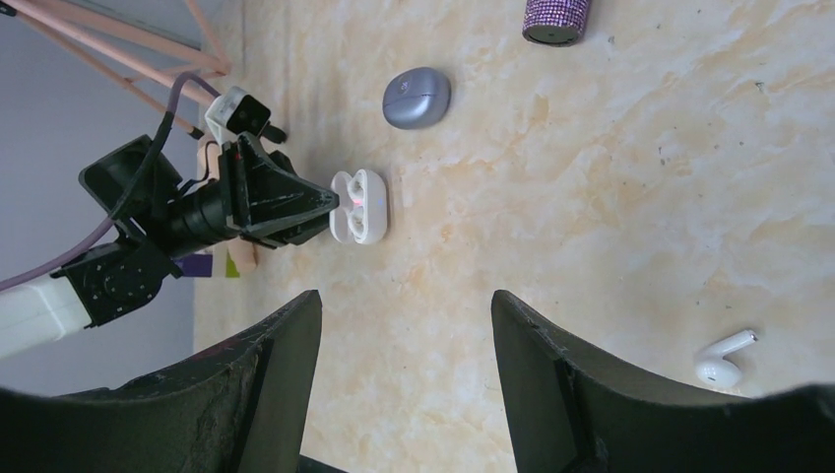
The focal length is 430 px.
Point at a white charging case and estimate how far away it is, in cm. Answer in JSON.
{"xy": [360, 214], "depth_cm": 38.0}
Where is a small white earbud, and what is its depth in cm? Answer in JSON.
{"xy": [717, 371], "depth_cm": 20.2}
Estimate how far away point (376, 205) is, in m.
0.376
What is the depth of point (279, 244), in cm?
41.4
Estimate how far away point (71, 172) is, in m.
0.688
